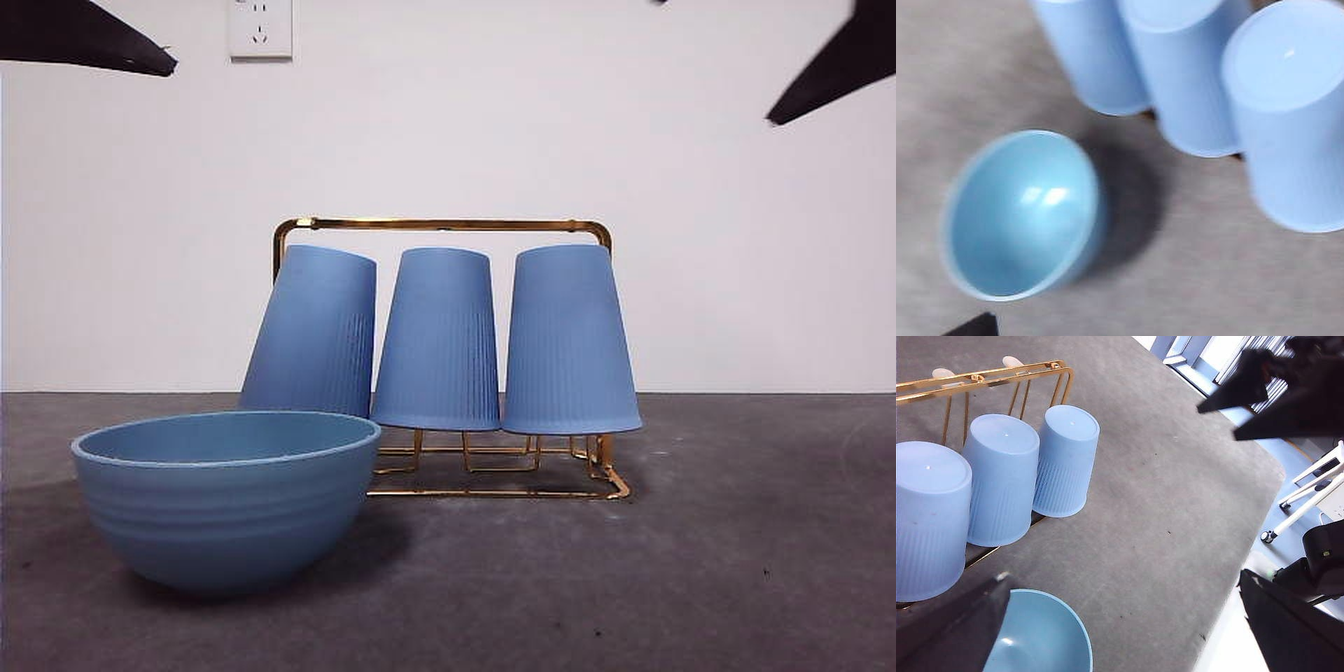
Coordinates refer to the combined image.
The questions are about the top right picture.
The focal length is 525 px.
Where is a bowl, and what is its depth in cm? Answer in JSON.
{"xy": [1021, 215], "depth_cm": 40.8}
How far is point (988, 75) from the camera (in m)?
0.49
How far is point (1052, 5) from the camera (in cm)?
28.0
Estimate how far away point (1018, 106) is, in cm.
46.4
